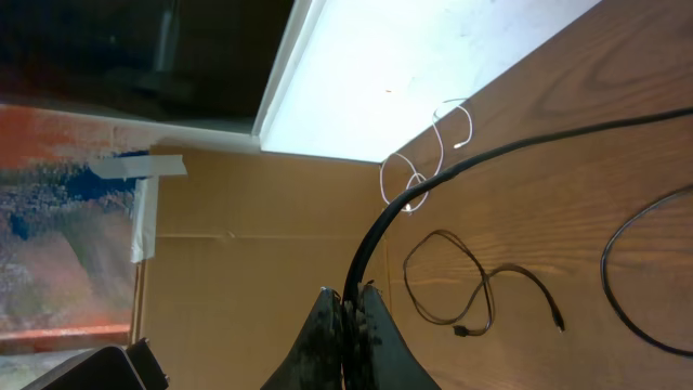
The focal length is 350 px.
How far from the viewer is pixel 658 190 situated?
1.302 feet

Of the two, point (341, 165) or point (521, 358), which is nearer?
point (521, 358)

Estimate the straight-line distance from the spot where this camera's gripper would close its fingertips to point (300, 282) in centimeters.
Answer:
78.9

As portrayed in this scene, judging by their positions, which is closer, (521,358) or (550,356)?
(550,356)

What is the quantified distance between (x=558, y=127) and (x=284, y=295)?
65.1 cm

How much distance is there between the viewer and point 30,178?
28.36 inches

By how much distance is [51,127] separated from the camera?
759 millimetres

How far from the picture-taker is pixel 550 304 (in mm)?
508

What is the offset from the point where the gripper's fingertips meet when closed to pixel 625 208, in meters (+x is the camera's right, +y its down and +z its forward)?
(0.346, -0.016, 0.333)

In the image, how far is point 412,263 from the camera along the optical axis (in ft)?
2.795

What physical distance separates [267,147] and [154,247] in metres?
0.354

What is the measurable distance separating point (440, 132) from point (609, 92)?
0.354 m

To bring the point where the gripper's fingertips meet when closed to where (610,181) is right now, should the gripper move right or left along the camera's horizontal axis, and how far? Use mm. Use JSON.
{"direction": "right", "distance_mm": 341}

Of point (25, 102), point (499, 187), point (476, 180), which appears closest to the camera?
point (499, 187)

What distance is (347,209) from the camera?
95.9cm

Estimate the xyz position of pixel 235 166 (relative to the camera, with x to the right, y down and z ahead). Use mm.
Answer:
(-271, -67, 882)

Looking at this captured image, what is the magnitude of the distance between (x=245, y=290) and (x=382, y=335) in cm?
79.7

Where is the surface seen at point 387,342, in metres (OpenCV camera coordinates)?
(0.008, 0.027, 0.064)

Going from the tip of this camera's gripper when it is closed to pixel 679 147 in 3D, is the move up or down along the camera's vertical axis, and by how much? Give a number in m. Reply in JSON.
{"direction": "up", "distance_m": 0.084}

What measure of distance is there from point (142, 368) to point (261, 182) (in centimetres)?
77.6

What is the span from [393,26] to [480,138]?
0.279 m

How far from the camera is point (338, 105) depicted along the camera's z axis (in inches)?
28.20

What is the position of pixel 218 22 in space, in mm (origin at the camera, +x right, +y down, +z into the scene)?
(-221, -302, 618)

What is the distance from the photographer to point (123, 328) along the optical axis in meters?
0.707

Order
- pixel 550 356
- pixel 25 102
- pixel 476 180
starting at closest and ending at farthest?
pixel 550 356
pixel 476 180
pixel 25 102

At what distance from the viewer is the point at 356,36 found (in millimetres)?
525

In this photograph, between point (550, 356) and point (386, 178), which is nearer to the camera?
point (550, 356)
